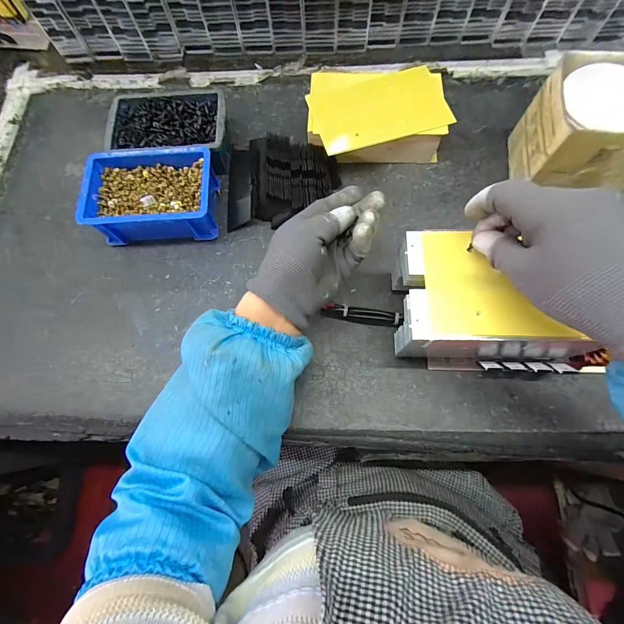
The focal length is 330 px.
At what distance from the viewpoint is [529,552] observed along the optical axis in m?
0.403

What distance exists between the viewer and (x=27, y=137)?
47.8 centimetres

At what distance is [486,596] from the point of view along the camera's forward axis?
0.695 ft

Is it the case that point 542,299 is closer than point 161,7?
Yes

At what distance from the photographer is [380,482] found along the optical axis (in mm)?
428

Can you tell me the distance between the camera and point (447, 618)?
0.642 feet

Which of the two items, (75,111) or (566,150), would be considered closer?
(566,150)

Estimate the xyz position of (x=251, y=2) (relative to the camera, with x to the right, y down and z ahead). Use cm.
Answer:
(-8.5, -43.3, 46.0)

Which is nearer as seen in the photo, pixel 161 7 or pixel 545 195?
pixel 545 195

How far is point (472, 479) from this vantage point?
19.05 inches

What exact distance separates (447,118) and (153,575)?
20.35 inches

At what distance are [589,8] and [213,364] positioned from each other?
0.701 m

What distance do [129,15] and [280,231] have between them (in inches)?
17.96

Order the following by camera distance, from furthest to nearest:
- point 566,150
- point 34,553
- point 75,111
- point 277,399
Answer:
1. point 34,553
2. point 75,111
3. point 566,150
4. point 277,399

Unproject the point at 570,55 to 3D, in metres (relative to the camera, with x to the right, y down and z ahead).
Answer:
(0.272, -0.270, 0.346)

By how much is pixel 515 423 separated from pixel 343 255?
24.3 cm

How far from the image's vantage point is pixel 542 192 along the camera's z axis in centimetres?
21.6

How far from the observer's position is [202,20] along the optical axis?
481mm

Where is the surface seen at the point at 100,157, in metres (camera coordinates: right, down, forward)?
(-0.255, -0.186, 0.396)

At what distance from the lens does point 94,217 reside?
0.371m

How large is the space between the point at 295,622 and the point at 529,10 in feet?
2.427

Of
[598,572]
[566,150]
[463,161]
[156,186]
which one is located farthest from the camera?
[598,572]

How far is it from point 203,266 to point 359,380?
0.228 meters
